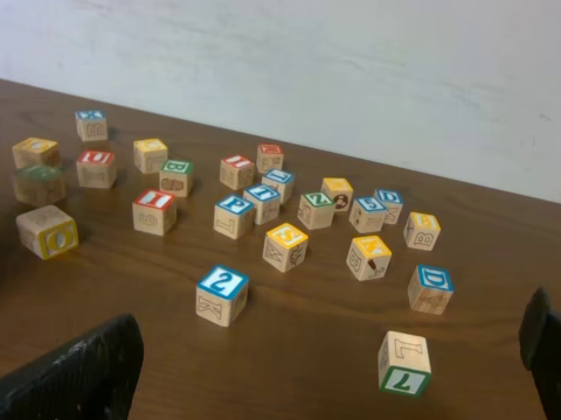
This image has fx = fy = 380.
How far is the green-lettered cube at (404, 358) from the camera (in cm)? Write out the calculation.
True size ≈ 4.2 cm
Edge pixels: (399, 393), (409, 335)
Size in the image = √((409 - 399)² + (393 - 335)²) = 59 px
Distance = focal length × true size / size in the image = 380 × 4.2 / 59 = 27.1 cm
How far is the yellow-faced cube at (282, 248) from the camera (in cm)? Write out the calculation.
True size ≈ 4.2 cm
Edge pixels: (272, 265), (297, 228)
Size in the image = √((297 - 272)² + (265 - 228)²) = 45 px
Distance = focal length × true size / size in the image = 380 × 4.2 / 45 = 35.5 cm
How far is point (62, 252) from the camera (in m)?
0.320
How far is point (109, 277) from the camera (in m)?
0.309
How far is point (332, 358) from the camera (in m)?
0.287
